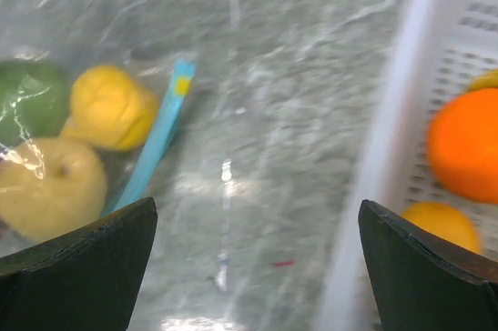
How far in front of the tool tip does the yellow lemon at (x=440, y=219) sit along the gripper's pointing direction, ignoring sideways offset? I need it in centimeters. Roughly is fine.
I'd say 4 centimeters.
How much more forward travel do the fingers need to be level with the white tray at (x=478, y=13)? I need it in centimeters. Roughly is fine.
22 centimeters.
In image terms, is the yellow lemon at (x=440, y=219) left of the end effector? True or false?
false
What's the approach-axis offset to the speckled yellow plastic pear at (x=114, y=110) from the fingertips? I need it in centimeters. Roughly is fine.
Still 12 centimeters.
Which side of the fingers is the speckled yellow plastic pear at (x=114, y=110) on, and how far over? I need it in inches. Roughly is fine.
4 inches left or so.
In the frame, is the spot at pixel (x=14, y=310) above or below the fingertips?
In the frame, the spot at pixel (x=14, y=310) is below the fingertips.
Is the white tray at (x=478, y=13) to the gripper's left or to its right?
Easy: right.
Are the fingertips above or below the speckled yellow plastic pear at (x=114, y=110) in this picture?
The fingertips appear below the speckled yellow plastic pear at (x=114, y=110) in the picture.
